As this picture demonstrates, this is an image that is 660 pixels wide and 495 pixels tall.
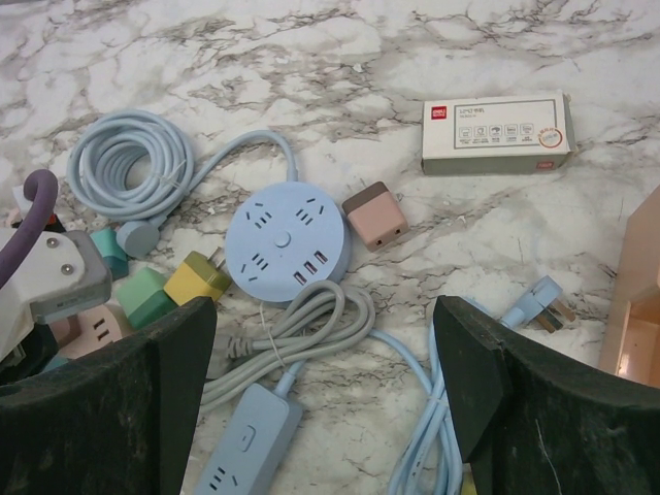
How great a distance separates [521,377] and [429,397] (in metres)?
0.26

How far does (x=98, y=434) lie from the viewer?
78 mm

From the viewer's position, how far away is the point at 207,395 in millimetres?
350

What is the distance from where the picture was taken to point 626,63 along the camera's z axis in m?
0.38

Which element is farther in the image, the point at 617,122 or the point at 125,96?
the point at 125,96

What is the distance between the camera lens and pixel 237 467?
33.2 cm

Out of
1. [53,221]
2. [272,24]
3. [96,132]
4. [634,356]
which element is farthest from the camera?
[272,24]

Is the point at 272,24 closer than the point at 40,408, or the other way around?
the point at 40,408

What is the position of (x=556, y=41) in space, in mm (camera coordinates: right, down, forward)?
(209, -190, 403)

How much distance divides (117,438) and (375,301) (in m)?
0.30

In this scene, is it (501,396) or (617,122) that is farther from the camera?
(617,122)

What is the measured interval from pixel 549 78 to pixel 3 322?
1.457 ft

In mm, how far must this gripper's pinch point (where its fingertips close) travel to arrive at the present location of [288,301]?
223

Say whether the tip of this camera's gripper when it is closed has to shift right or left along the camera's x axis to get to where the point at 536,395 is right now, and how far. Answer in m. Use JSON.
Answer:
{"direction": "right", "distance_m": 0.037}

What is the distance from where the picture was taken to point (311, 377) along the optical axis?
1.211ft

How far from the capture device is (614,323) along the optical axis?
30.3 cm

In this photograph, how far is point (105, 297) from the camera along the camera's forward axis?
0.862 feet

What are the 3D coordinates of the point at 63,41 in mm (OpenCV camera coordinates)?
(-346, -267, 588)

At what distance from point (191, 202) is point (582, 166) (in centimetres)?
36.2

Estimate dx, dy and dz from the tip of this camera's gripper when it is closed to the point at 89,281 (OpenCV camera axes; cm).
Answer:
(-13.0, -0.1, 9.9)

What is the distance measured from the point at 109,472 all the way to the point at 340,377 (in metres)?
0.29

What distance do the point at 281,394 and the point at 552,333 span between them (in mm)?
213

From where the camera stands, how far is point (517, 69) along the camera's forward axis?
0.41 metres

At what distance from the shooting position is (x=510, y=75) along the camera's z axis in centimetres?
40.5

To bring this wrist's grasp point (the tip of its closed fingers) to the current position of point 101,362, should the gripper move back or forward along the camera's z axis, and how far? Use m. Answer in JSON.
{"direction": "back", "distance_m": 0.058}

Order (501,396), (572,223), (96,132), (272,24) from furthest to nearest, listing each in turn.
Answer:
1. (272,24)
2. (96,132)
3. (572,223)
4. (501,396)

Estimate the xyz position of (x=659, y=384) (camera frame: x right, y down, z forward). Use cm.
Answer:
(21.4, 8.9, 27.9)
